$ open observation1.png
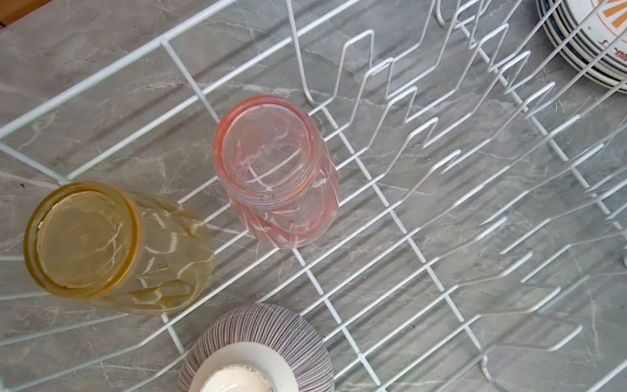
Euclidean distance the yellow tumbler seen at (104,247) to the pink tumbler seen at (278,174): 103 millimetres
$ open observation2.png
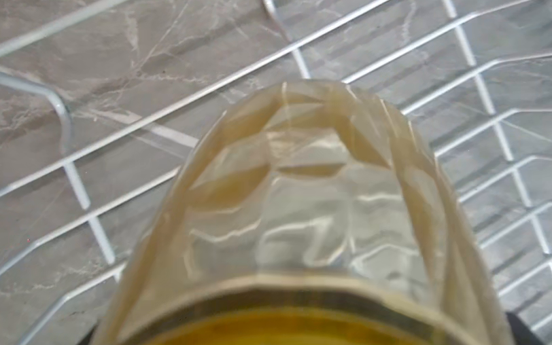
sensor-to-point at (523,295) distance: 272 millimetres
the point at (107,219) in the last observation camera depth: 235 millimetres
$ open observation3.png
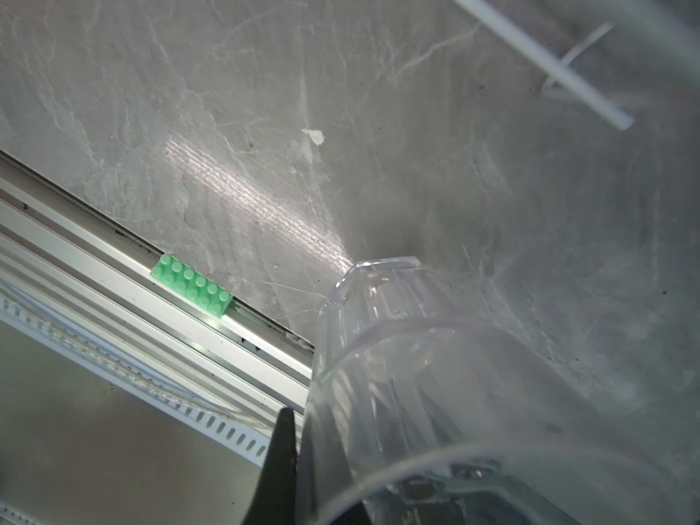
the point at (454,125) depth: 164 millimetres
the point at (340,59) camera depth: 153 millimetres
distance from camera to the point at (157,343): 234 millimetres
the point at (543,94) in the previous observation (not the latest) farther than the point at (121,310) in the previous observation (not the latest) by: 182 millimetres
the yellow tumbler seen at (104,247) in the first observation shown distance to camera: 209 millimetres
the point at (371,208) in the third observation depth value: 183 millimetres
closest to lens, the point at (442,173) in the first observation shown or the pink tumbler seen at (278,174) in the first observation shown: The pink tumbler seen at (278,174) in the first observation shown
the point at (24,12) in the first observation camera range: 418 millimetres
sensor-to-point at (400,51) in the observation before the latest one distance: 239 millimetres
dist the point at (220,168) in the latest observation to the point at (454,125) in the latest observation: 138 millimetres
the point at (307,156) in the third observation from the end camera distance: 213 millimetres
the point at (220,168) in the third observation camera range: 176 millimetres
